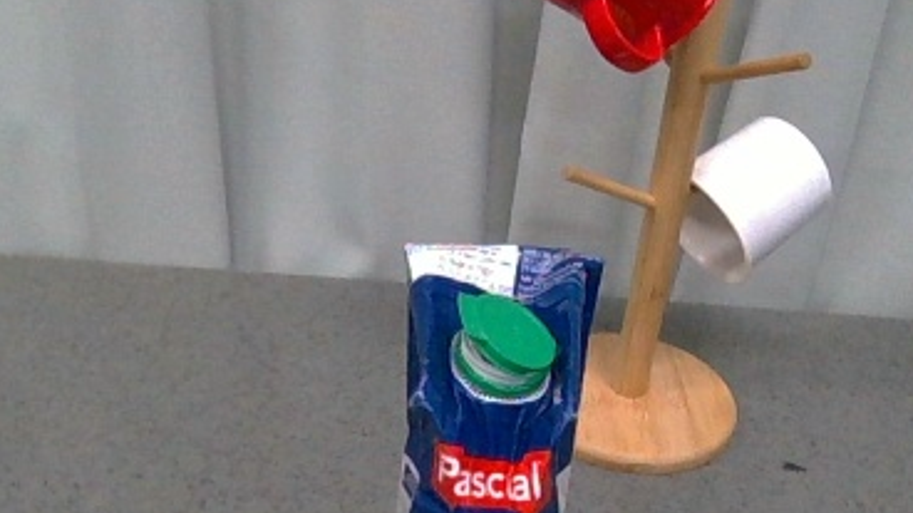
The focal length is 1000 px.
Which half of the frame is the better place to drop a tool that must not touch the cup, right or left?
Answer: left
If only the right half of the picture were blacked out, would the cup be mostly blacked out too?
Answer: yes
